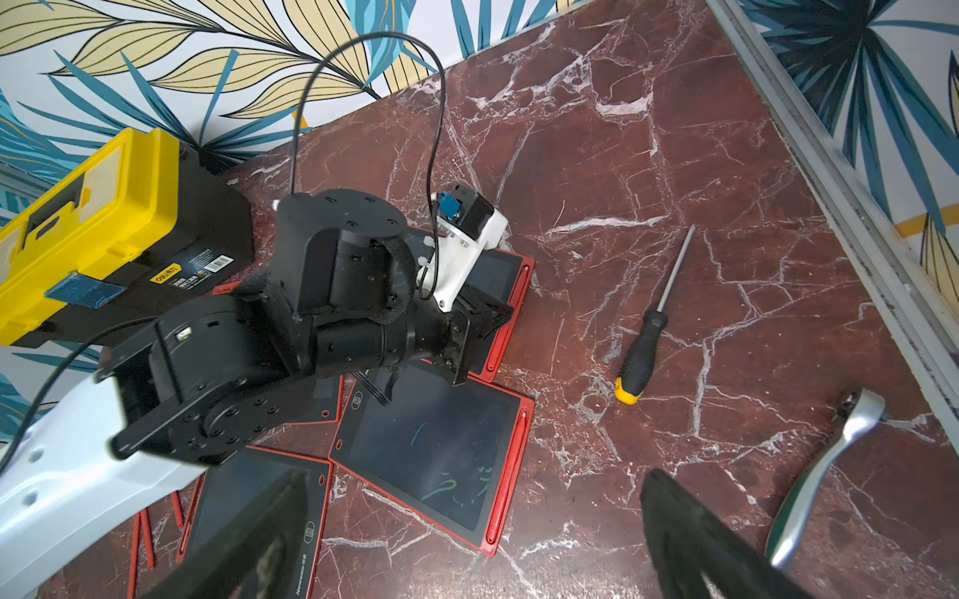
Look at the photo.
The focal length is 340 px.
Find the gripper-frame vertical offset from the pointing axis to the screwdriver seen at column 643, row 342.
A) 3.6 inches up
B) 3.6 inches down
B
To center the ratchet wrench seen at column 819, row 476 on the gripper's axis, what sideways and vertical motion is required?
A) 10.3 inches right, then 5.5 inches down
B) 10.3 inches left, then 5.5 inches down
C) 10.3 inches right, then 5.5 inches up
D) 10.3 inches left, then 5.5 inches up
A
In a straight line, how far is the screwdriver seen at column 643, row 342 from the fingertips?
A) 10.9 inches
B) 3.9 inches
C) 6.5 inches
A
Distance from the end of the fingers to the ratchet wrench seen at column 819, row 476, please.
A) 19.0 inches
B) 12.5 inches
B
